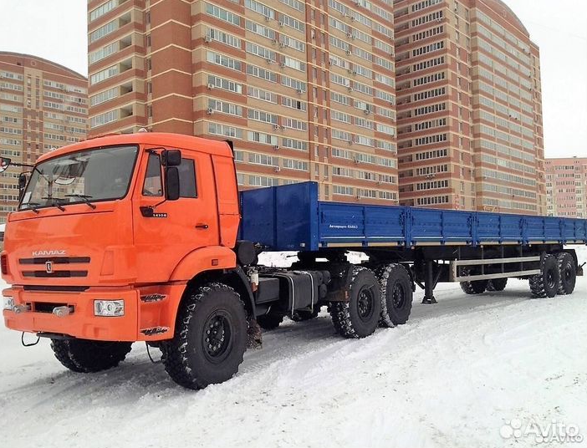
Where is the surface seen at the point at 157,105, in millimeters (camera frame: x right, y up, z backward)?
(-13733, 11958, -50021)

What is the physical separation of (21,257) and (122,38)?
175 feet

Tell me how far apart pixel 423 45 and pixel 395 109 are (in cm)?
1451

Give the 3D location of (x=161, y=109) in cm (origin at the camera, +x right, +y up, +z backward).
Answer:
(-1321, 1145, -4965)

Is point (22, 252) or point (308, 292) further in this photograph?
point (308, 292)

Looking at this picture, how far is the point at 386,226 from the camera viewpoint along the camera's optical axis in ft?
31.7

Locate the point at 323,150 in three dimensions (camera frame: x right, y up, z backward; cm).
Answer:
(369, 920, -6153)

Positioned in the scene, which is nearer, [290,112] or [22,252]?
[22,252]

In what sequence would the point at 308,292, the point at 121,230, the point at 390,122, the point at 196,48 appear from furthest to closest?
1. the point at 390,122
2. the point at 196,48
3. the point at 308,292
4. the point at 121,230

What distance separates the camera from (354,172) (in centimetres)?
6588

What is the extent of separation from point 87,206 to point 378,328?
6.39 metres

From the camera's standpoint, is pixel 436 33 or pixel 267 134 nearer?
pixel 267 134

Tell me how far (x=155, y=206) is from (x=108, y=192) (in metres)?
0.52

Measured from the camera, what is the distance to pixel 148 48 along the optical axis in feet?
169

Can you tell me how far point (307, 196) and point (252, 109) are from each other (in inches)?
1828

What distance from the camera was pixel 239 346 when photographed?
20.9 ft

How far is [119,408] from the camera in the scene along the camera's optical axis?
17.9 feet

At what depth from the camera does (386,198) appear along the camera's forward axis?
2801 inches

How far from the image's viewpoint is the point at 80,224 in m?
5.30

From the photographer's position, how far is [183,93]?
48.7m

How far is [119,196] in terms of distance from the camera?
211 inches

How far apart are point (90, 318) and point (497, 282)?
47.6 feet

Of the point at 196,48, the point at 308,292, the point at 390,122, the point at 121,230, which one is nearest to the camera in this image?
the point at 121,230
